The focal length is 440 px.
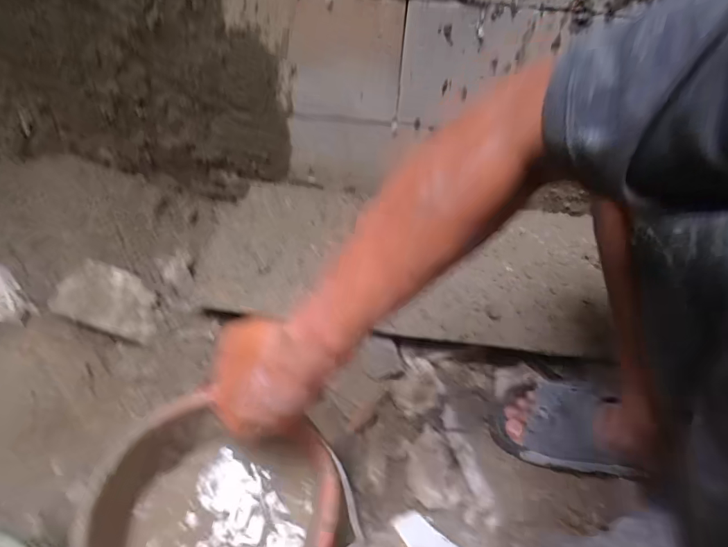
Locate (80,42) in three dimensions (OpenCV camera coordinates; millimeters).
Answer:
(-486, -395, 748)

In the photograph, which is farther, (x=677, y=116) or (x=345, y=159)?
(x=345, y=159)

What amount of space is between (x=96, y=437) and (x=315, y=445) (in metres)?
0.34

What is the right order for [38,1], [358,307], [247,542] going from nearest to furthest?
[358,307] → [247,542] → [38,1]

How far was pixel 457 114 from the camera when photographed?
0.75 m

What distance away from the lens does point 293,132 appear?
79.9 centimetres

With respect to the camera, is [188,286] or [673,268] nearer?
[673,268]

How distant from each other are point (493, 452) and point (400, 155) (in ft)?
1.75

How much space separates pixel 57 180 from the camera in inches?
35.29

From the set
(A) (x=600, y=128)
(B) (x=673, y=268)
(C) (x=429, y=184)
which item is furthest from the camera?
(B) (x=673, y=268)

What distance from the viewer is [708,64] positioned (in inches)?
8.01

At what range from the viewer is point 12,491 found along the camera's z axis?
0.55 m

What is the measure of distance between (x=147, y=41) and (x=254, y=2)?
209mm

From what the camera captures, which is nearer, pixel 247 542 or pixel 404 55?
pixel 247 542

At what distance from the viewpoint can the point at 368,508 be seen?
61.1 cm

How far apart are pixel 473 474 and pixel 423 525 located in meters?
0.10

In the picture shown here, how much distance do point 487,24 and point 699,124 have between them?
0.50 metres

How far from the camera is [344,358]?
1.141 feet

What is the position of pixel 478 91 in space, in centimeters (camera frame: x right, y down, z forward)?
(18.8, -29.8, 71.6)

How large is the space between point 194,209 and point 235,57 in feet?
1.19

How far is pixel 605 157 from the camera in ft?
0.81

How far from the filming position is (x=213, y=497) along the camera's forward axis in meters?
0.49

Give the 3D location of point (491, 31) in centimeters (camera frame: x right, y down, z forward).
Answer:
(18.3, -34.8, 62.9)
